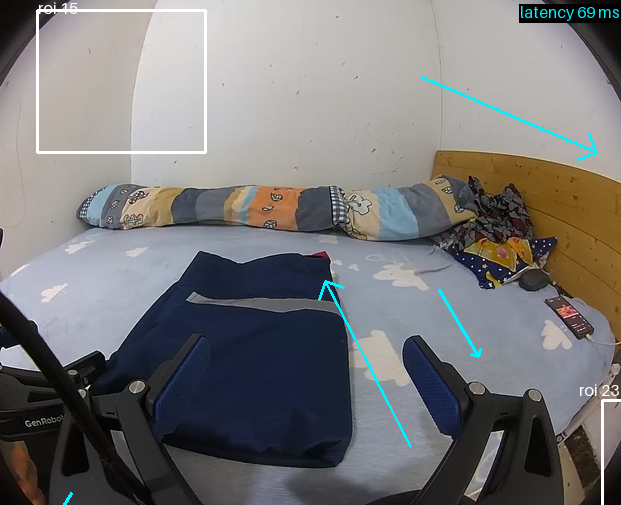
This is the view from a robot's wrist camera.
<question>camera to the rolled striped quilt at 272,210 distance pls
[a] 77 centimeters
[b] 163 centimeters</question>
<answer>a</answer>
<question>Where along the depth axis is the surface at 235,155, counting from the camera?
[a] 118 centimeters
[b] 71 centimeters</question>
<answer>a</answer>
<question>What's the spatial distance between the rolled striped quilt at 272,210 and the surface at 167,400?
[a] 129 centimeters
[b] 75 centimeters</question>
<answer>b</answer>
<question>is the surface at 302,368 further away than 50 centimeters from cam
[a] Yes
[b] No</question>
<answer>b</answer>
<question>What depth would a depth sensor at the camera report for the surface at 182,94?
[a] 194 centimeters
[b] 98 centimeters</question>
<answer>b</answer>
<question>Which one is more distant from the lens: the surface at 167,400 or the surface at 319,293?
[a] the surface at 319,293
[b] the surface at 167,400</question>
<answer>a</answer>
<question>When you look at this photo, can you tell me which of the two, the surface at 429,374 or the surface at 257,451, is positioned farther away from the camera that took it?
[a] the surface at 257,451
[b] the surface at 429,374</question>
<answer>a</answer>
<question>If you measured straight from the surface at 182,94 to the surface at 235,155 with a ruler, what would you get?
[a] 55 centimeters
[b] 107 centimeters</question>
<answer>a</answer>
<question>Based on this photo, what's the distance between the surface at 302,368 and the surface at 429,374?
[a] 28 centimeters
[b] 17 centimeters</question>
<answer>b</answer>
